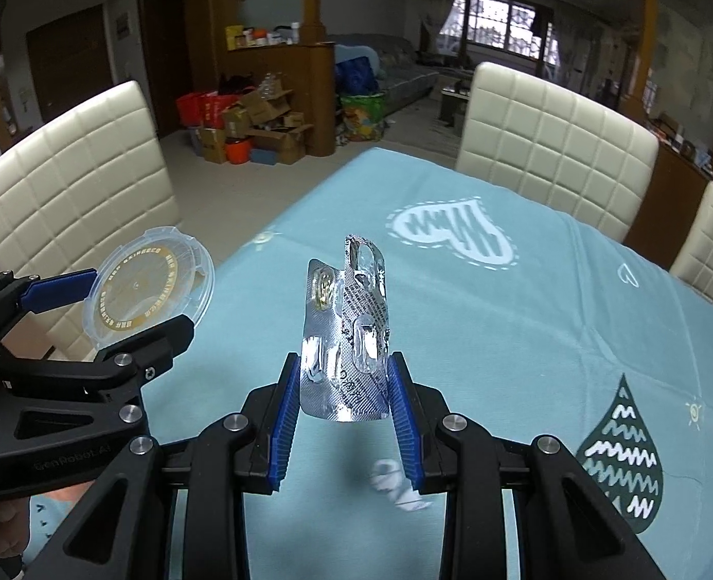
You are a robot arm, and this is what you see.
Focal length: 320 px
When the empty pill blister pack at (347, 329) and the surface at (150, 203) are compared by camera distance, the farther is the surface at (150, 203).
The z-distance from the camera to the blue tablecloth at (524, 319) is 12 inches.
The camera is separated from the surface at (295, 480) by 7 inches.
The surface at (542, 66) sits 145 inches from the camera.
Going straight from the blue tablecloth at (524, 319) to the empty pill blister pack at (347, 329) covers 10 inches.
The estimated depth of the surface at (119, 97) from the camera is 14 inches.
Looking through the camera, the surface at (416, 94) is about 133 inches away.
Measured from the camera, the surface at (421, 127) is 111 inches away.
